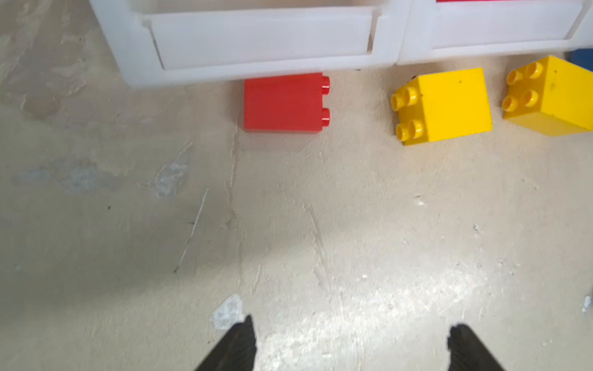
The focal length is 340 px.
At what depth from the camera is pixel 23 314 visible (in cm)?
17.6

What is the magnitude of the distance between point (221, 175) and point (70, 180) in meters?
0.06

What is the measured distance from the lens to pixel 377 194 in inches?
7.35

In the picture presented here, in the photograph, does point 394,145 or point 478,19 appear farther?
point 394,145

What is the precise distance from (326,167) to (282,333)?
82 millimetres

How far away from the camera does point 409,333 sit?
0.622 ft

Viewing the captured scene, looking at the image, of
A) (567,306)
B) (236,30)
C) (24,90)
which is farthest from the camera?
(567,306)

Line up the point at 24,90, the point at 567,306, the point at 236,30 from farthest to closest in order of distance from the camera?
the point at 567,306 > the point at 24,90 > the point at 236,30

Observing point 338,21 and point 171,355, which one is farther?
point 171,355

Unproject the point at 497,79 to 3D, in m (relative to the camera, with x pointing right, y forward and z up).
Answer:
(0.126, 0.191, 0.062)

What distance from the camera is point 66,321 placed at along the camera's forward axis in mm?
178

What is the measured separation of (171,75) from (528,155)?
20.3 centimetres

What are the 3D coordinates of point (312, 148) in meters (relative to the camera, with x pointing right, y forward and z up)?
(0.010, 0.184, 0.019)

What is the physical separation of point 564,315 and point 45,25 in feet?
1.05

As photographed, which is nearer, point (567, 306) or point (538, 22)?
point (538, 22)

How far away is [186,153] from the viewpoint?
0.589 feet

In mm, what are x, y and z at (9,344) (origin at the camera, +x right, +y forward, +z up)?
(-119, 176, -62)

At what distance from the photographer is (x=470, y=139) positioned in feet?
0.62

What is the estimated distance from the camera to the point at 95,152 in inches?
6.96

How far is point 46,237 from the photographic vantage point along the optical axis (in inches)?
6.94

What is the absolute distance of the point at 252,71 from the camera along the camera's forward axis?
0.486 ft

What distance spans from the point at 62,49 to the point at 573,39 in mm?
256
